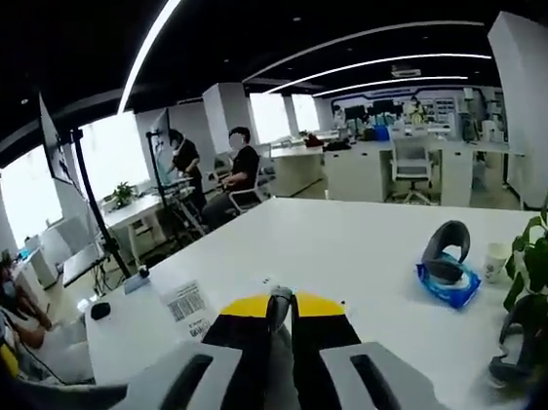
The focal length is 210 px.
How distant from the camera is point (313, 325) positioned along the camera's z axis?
0.248 ft

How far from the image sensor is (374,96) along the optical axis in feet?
17.493

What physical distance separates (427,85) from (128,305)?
7.401 m

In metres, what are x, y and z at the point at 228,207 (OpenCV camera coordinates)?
(-0.493, 0.032, 2.214)

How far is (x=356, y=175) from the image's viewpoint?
8.191 feet

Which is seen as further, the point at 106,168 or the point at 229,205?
the point at 106,168

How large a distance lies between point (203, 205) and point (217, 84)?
2972 millimetres

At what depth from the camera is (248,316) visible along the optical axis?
0.272ft

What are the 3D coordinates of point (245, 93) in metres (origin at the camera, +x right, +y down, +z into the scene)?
(-0.719, -2.773, 4.541)

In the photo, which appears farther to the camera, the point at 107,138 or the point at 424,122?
the point at 424,122

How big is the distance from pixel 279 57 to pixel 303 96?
2.548 m

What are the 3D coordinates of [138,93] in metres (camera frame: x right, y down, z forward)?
(-2.817, -2.311, 3.129)

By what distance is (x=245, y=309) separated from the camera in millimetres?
89

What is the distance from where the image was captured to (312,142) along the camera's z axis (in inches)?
143.69

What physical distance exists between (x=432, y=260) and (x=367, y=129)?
3330mm

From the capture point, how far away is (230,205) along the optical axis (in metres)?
2.210

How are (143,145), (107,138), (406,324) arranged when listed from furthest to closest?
(143,145) > (107,138) > (406,324)

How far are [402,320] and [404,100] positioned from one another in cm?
680.1

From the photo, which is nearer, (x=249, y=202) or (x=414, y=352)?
(x=414, y=352)

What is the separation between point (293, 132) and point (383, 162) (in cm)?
386.9

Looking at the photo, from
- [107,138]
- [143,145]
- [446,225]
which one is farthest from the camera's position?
[143,145]

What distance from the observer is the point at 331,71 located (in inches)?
170.20

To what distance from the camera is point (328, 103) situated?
599.4 cm
